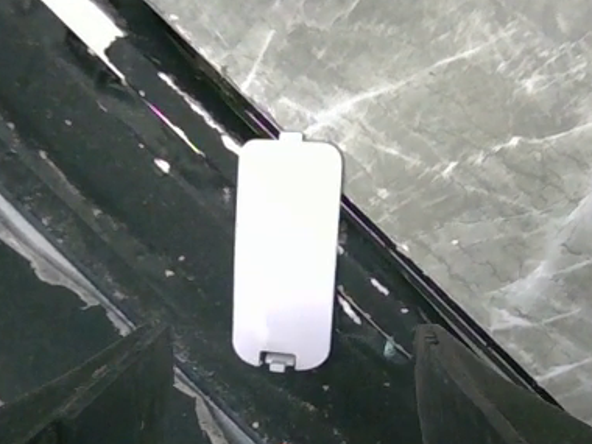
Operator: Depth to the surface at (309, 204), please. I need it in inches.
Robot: The camera is 7.0 inches from the surface at (309, 204).
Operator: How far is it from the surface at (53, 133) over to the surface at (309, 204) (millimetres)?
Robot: Around 77 millimetres, point to point.
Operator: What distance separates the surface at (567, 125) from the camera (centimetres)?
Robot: I'd estimate 16.1 centimetres.
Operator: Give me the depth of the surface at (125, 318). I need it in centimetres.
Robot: Close to 19.8 centimetres.
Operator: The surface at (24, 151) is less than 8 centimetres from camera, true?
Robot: No
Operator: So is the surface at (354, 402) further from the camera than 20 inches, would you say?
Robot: No
